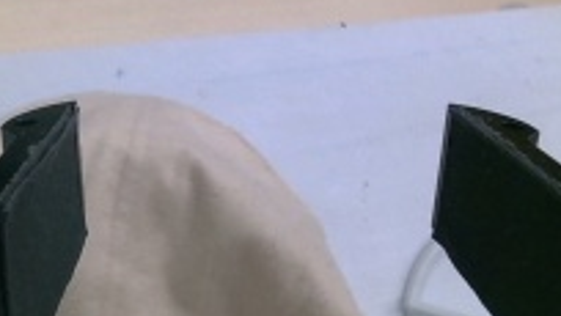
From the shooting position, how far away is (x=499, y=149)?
0.094 m

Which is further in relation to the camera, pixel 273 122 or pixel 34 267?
pixel 273 122

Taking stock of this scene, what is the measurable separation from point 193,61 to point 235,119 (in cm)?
3.5

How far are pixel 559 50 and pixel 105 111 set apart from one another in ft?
0.979

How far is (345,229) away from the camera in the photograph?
26.0 cm

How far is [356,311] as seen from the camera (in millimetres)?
179

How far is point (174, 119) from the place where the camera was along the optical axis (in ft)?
0.629

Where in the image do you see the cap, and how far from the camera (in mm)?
(213,311), 182 mm

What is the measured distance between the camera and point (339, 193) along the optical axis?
26.8 centimetres

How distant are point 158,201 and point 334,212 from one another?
0.104 metres

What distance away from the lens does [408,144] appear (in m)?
0.297

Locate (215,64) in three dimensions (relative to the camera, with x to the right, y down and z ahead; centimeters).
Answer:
(-3.1, -4.5, 28.0)

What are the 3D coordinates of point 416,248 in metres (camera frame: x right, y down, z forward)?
(0.057, 0.038, 0.267)

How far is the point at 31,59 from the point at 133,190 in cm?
11.2

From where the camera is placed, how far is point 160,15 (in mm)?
302

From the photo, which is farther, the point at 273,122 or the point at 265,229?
the point at 273,122

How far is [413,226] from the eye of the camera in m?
0.272
